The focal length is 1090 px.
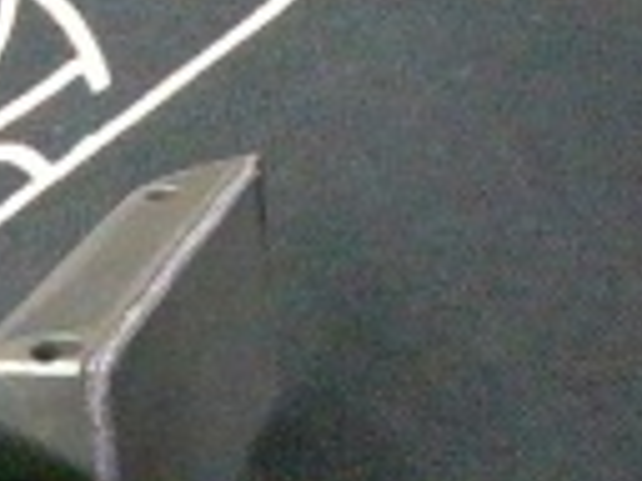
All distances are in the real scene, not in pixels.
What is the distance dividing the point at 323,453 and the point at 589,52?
5.4cm

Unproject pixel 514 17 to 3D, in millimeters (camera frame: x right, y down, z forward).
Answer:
(23, -27, 127)

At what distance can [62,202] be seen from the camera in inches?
5.08

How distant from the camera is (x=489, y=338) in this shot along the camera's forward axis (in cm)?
10.9

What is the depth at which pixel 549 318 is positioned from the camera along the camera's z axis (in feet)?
0.355

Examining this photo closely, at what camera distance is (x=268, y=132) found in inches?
5.02

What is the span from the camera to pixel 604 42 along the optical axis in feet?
0.400

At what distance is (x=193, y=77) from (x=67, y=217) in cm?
2.2

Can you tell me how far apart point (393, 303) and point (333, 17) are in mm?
40

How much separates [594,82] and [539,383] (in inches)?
1.43

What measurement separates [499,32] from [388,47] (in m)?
0.013

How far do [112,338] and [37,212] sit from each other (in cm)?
6.7

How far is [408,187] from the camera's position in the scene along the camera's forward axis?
0.119 metres

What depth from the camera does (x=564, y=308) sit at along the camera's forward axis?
10.8 cm

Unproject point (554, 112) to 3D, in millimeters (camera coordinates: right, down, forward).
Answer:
(26, -14, 119)

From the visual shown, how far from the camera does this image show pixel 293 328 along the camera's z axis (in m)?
0.115

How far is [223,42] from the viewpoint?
136 mm

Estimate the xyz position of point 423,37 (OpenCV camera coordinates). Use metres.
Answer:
(0.013, -0.024, 0.129)
